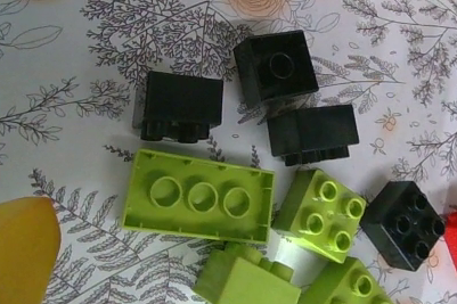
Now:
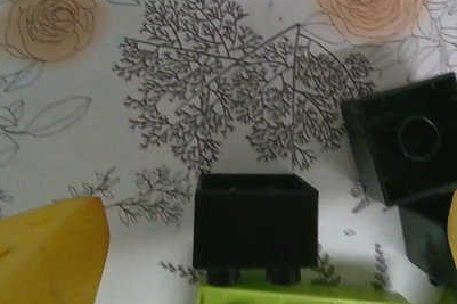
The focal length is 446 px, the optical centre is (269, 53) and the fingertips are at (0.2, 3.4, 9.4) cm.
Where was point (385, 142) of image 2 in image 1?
[262, 65]
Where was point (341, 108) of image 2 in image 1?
[233, 54]
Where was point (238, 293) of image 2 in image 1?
[162, 155]
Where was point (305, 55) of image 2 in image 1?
[212, 20]
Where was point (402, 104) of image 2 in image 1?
[273, 45]
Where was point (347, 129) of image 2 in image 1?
[237, 68]
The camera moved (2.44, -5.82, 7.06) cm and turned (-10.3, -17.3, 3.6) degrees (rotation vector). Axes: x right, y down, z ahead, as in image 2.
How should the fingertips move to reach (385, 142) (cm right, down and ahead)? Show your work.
Match in image 1: (262, 65)
Lens distortion: small
Corrected for the turn = (262, 65) rotated by (10.3, 17.3, -3.6) degrees = (399, -22)
Shift in y = -22 − 142 = -164 px
Pixels from centre = -22 − 53 = -75 px
Depth = (focal length × move down − pixels from centre × move ahead) ÷ shift = (446 × (-5.82) − (-75) × 7.06) ÷ (-164) = (-2595.72 − (-529.5)) ÷ (-164) = -2066.22 ÷ (-164) = 12.6 cm
Right of the camera = (x − centre x) × depth ÷ focal length = (385 − 269) × 12.6 ÷ 446 = 3.3 cm
Down from the camera = (y − centre y) × depth ÷ focal length = (142 − 53) × 12.6 ÷ 446 = 2.5 cm
Offset = (right, down, depth) − fingertips = (3.3, 2.5, 12.6) − (0.2, 3.4, 9.4) = (3.1, -0.9, 3.2) cm
Between the fingers? no
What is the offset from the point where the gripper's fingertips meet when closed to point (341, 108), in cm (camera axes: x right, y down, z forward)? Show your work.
Match in image 1: (233, 54)
Lens distortion: small
Corrected for the turn = (233, 54) rotated by (10.3, 17.3, -3.6) degrees = (368, -30)
Shift in y = -30 − 108 = -138 px
Pixels from centre = -30 − 53 = -83 px
Depth = (focal length × move down − pixels from centre × move ahead) ÷ shift = (446 × (-5.82) − (-83) × 7.06) ÷ (-138) = (-2595.72 − (-585.98)) ÷ (-138) = -2009.74 ÷ (-138) = 14.6 cm
Right of the camera = (x − centre x) × depth ÷ focal length = (341 − 269) × 14.6 ÷ 446 = 2.4 cm
Down from the camera = (y − centre y) × depth ÷ focal length = (108 − 53) × 14.6 ÷ 446 = 1.8 cm
Offset = (right, down, depth) − fingertips = (2.4, 1.8, 14.6) − (0.2, 3.4, 9.4) = (2.2, -1.6, 5.2) cm
Between the fingers? no
